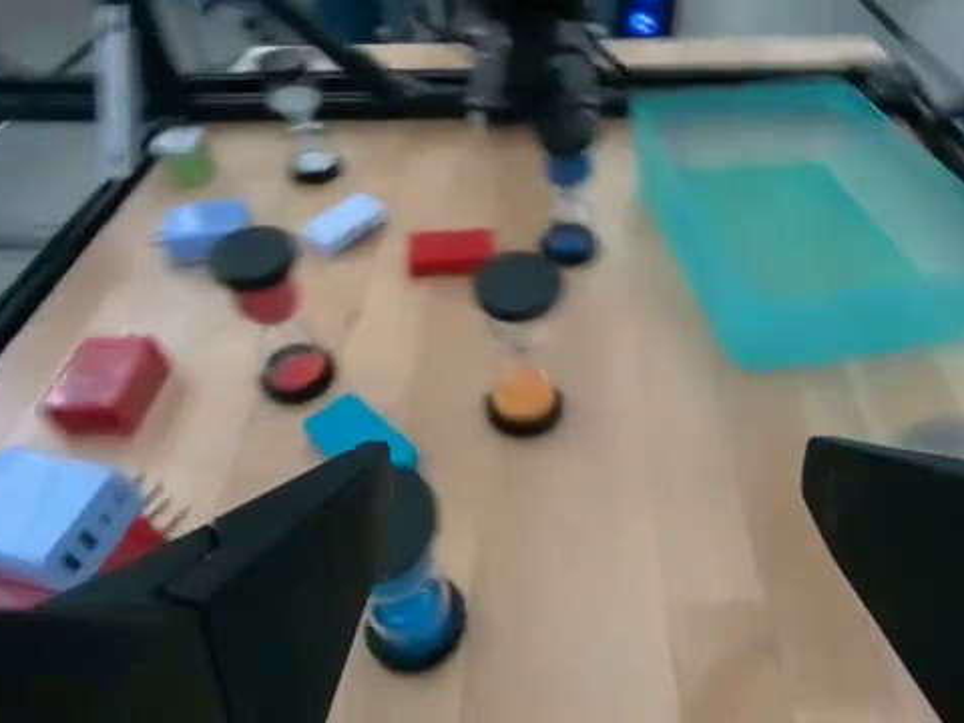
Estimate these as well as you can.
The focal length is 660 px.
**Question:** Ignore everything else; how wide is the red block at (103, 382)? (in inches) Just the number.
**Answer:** 2.2

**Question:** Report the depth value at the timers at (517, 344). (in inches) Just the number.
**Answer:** 13.2

